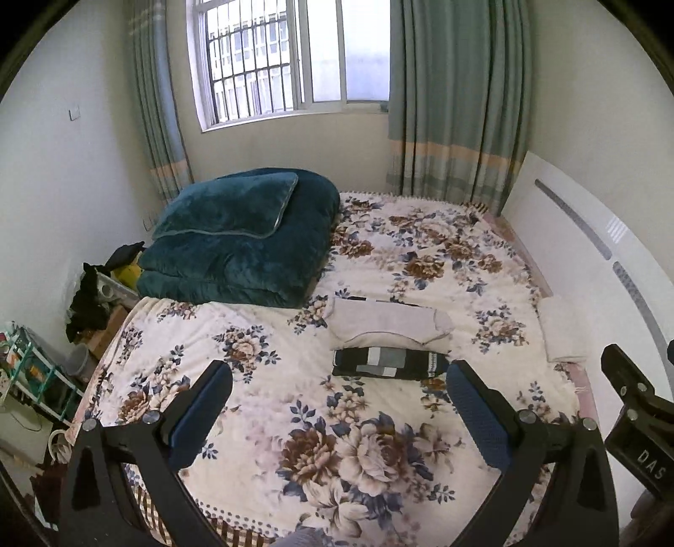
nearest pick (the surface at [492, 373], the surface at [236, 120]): the surface at [492, 373]
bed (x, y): [261, 379]
